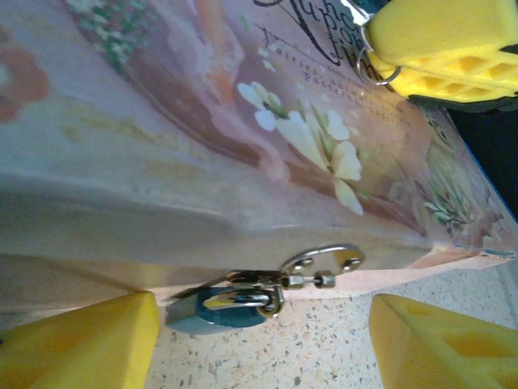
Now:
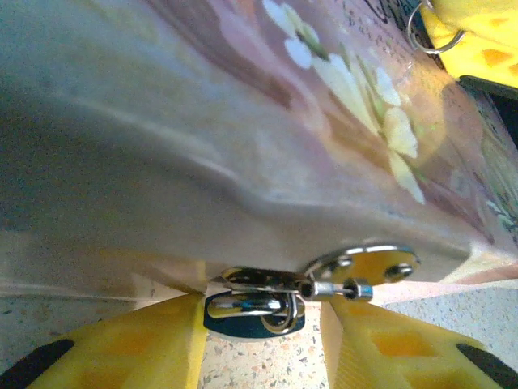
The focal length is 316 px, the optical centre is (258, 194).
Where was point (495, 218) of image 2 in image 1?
[431, 215]
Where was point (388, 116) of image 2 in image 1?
[336, 151]
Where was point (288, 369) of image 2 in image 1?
[286, 351]
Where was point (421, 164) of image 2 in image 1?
[363, 183]
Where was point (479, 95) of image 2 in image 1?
[429, 106]
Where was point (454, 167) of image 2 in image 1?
[395, 180]
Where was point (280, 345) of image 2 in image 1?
[278, 332]
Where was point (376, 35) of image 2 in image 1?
[329, 80]
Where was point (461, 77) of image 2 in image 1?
[409, 96]
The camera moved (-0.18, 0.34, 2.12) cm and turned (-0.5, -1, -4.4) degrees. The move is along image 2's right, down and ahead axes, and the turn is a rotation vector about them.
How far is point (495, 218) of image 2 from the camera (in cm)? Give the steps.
Same point in image 1: (431, 215)
Lens distortion: small
Corrected for the turn = (431, 215) rotated by (0.5, 1, 4.4) degrees = (436, 226)
Shift in x = 436 - 495 = -59 px
Pixels from centre = 436 - 258 = 178 px
Depth = (focal length * move right - pixels from centre * move ahead) / shift = (316 * (-0.18) - 178 * 2.12) / (-59) = (-56.88 - 377.36) / (-59) = -434.24 / (-59) = 7.4 cm
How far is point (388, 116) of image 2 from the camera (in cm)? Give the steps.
Same point in image 1: (336, 151)
Lens distortion: small
Corrected for the turn = (336, 151) rotated by (0.5, 1, 4.4) degrees = (345, 154)
Shift in x = 345 - 388 = -43 px
Pixels from centre = 345 - 258 = 87 px
Depth = (focal length * move right - pixels from centre * move ahead) / shift = (316 * (-0.18) - 87 * 2.12) / (-43) = (-56.88 - 184.44) / (-43) = -241.32 / (-43) = 5.6 cm
